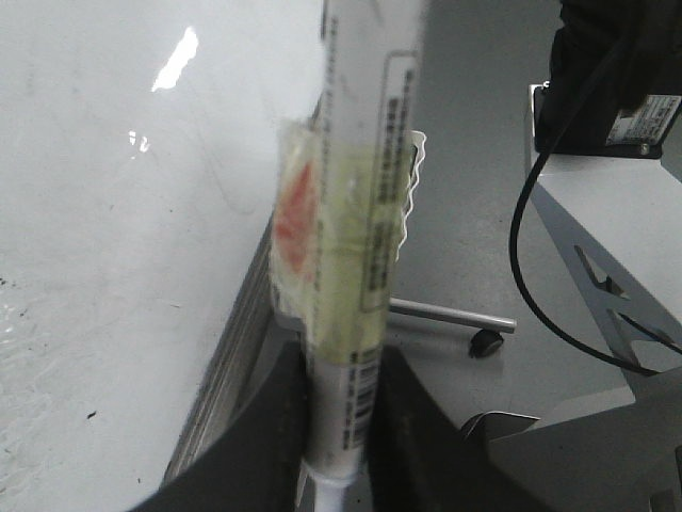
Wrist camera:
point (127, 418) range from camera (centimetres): 20.9
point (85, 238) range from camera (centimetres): 21.8
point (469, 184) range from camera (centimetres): 133.7
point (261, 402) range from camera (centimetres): 8.6
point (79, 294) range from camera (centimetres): 21.0
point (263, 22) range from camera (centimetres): 33.0
